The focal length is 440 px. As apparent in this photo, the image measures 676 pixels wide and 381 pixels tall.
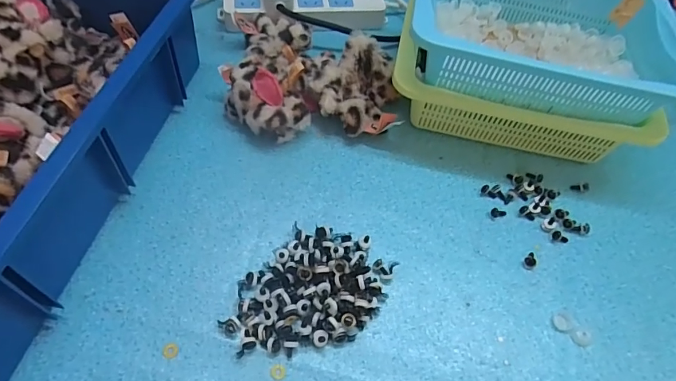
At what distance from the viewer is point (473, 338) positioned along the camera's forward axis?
37.9cm

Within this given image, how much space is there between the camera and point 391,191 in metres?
0.456

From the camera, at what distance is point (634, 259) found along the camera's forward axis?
1.405 feet

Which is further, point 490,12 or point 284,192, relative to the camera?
point 490,12

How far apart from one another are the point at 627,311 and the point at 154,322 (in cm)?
41.9

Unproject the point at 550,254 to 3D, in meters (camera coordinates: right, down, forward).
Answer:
(0.207, 0.062, 0.425)

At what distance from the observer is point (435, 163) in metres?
0.478

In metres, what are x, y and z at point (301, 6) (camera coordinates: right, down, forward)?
(-0.047, -0.236, 0.562)

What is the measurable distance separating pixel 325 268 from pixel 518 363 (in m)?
0.182

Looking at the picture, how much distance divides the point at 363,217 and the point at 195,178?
177 millimetres

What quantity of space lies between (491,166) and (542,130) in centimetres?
6.3

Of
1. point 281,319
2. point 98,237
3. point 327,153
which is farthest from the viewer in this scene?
point 327,153

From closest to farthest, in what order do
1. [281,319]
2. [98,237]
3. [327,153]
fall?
[281,319] → [98,237] → [327,153]

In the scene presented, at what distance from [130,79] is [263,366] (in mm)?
265

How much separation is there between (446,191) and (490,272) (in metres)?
0.094

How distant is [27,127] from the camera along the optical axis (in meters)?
0.406

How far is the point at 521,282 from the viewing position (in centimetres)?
41.1

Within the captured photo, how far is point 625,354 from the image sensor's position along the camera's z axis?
379mm

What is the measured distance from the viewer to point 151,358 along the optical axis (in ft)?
1.160

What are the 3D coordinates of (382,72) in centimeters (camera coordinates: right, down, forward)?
(4.9, -12.9, 47.9)

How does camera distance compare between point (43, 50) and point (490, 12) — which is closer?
point (43, 50)

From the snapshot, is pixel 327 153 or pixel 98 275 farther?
pixel 327 153

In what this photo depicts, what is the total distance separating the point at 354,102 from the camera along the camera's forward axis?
476 mm
